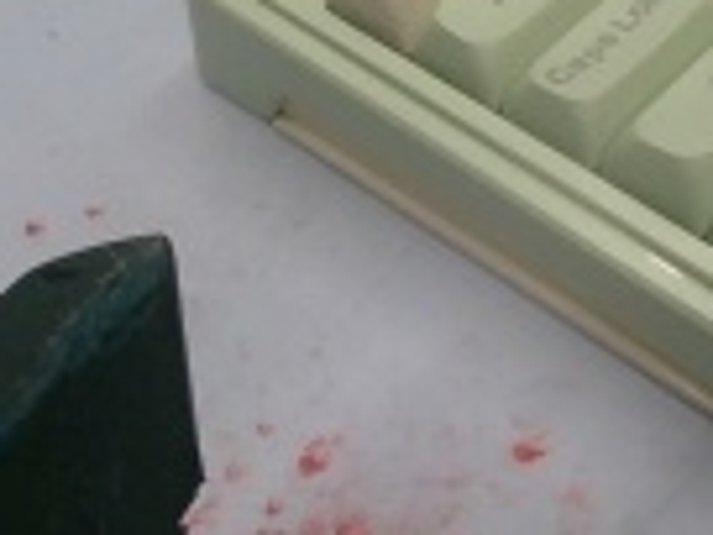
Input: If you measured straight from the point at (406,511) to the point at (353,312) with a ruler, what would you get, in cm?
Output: Estimated: 3.8 centimetres.
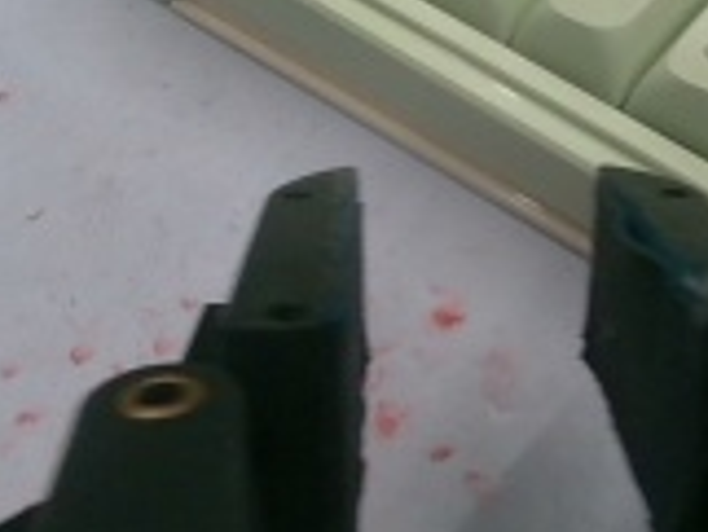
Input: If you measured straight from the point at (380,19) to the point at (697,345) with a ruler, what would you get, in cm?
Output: Estimated: 8.0 centimetres.
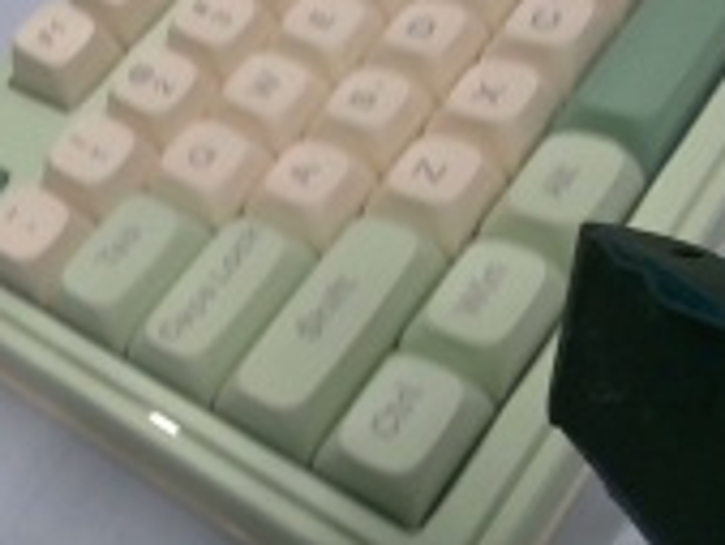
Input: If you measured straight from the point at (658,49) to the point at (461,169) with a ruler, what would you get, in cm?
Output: Estimated: 4.0 centimetres.
